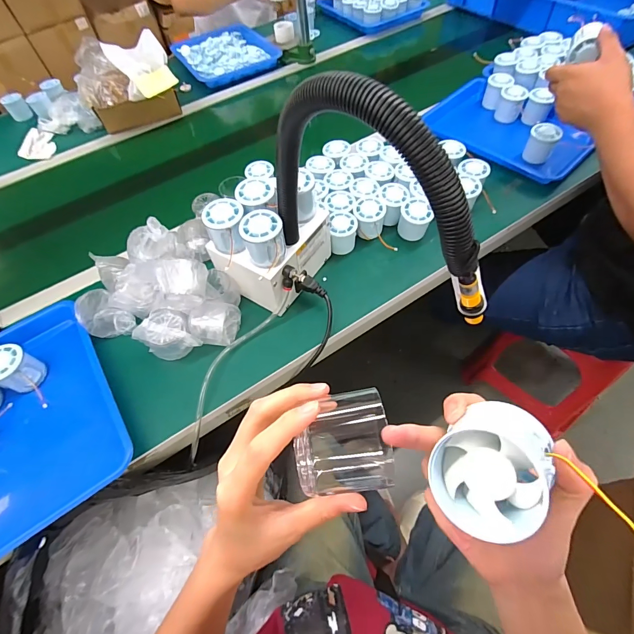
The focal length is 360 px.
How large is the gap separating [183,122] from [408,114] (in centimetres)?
100.8

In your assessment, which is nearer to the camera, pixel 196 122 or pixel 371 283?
pixel 371 283

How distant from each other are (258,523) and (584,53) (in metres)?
0.812

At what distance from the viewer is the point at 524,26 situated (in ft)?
3.661

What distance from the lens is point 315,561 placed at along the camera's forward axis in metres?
0.567

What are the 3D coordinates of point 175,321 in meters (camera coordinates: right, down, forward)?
(-0.214, 0.007, 0.542)

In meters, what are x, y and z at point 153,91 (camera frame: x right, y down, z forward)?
(-0.421, -0.580, 0.921)

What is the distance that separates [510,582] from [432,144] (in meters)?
0.306

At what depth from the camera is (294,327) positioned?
597mm

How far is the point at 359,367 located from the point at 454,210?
1.055 metres

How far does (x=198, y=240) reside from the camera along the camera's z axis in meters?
0.630

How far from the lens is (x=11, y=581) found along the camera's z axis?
16.55 inches

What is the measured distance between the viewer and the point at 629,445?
1.118 meters

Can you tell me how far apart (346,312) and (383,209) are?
20.0cm

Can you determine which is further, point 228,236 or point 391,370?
point 391,370

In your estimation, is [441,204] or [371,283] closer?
[441,204]

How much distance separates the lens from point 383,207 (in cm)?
63.8

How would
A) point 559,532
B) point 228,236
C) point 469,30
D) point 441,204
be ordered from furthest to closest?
point 469,30
point 228,236
point 441,204
point 559,532

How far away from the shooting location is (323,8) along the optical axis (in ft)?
4.093

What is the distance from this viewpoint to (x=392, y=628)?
13.44 inches

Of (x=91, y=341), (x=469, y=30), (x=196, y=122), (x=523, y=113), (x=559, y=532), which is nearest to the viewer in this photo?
(x=559, y=532)

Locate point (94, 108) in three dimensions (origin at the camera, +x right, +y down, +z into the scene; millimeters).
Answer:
(-564, -529, 908)

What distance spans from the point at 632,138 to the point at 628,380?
905 millimetres
